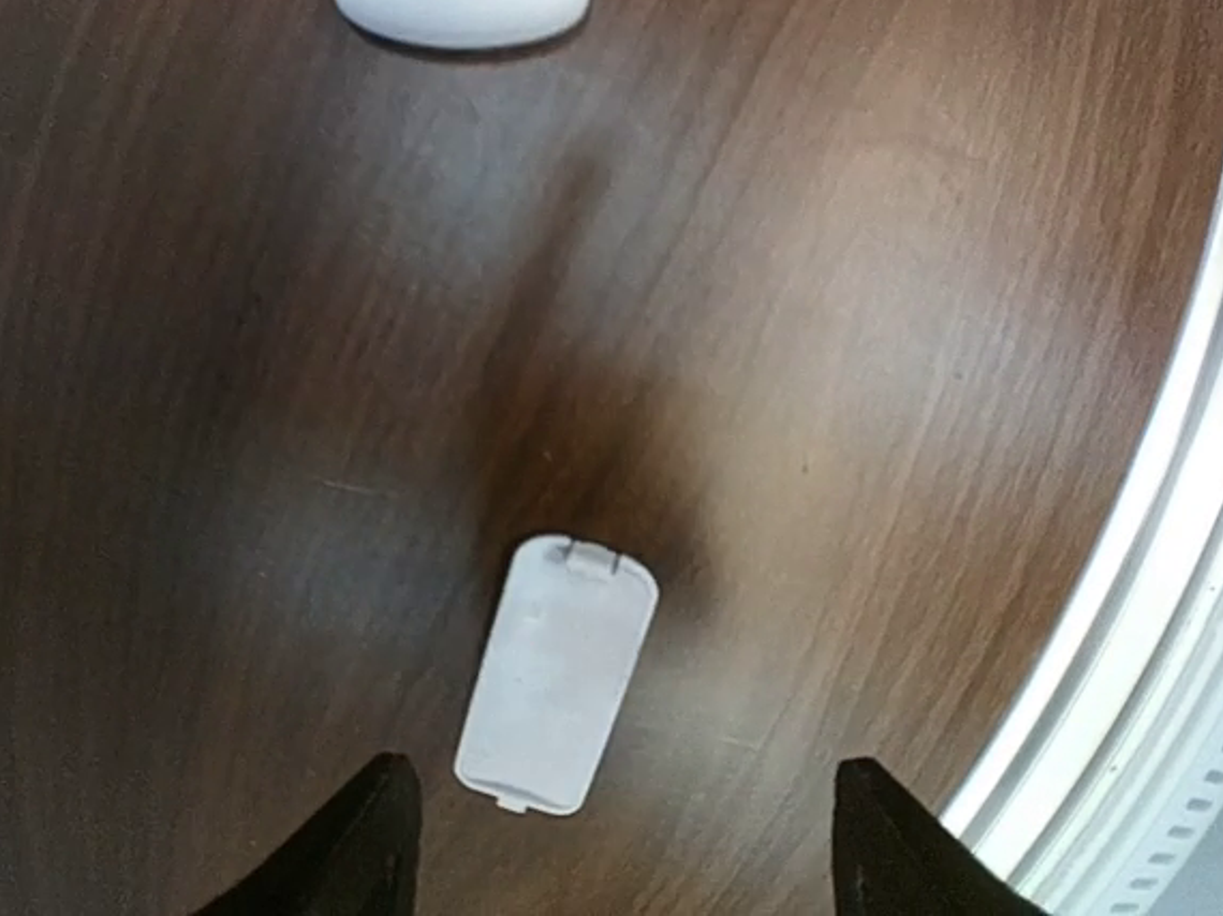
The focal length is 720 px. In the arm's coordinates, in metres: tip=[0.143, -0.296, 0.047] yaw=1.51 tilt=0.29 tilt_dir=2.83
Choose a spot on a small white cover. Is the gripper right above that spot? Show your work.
Small white cover: at (578, 606)
Spot straight below the gripper: (609, 669)
Offset right in the image ≈ -0.006 m
Offset up in the image ≈ 0.014 m
Image right, in the arm's axes = (cos(yaw), sin(yaw)) = (cos(1.51), sin(1.51)) = (0.061, 0.998)
Image up, in the arm's axes = (-sin(yaw), cos(yaw)) = (-0.998, 0.061)
Move = offset right · image right + offset up · image up = -0.006 · (0.061, 0.998) + 0.014 · (-0.998, 0.061) = (-0.014, -0.005) m
Target = tip + move = (0.143, -0.296) + (-0.014, -0.005) = (0.129, -0.301) m
Distance to move = √((-0.014)² + (-0.005)²) = 0.015 m
Lined up (within 0.02 m)? 0.015 < 0.02, so yes
